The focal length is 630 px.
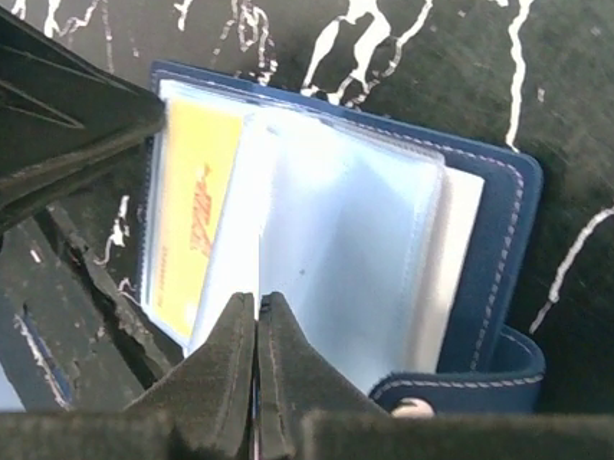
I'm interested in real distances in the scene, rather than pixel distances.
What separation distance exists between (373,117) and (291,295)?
57mm

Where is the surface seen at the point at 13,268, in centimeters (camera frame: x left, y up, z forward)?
(18.1, -2.4, 37.3)

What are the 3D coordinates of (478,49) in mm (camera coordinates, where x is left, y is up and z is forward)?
(-42, 44, 154)

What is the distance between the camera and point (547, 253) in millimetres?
151

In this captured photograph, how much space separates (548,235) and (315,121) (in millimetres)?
70

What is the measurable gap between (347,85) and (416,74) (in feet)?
0.08

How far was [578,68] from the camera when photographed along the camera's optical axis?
14.0 centimetres

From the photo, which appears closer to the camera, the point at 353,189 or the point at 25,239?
the point at 353,189

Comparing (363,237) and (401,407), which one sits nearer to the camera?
(401,407)

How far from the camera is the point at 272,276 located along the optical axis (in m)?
0.19

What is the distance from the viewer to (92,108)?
0.662ft

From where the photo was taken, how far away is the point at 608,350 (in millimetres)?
145

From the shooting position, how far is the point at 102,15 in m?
0.26

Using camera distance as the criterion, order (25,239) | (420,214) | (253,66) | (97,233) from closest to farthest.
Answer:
(420,214)
(253,66)
(97,233)
(25,239)

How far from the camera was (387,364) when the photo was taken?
17.4cm

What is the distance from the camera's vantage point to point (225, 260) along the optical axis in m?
0.20

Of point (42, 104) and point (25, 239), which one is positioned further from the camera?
point (25, 239)

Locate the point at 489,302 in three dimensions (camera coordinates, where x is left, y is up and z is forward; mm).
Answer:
(-44, -18, 154)

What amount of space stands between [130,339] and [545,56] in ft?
0.78

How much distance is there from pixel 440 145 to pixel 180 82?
0.10m

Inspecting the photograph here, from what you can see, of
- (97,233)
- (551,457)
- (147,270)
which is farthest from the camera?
(97,233)

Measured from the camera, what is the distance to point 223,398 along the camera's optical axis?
0.08 meters

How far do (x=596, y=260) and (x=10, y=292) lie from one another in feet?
1.14
